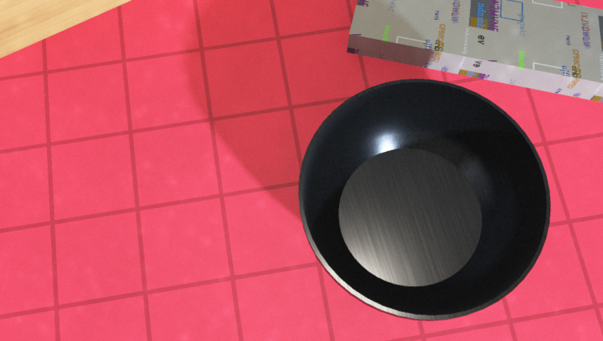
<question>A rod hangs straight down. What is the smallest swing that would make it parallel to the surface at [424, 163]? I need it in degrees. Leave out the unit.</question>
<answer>90</answer>
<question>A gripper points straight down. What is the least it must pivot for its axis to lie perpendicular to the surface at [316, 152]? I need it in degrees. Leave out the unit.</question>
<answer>80</answer>
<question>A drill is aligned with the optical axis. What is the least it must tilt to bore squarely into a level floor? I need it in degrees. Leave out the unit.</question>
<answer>19</answer>
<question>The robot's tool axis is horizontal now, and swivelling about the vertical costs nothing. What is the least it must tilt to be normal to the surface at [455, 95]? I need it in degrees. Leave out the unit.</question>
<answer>5</answer>
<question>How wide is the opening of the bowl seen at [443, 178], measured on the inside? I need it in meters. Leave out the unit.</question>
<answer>0.088</answer>
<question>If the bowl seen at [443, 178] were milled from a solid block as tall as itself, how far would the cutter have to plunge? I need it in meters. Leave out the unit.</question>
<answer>0.032</answer>
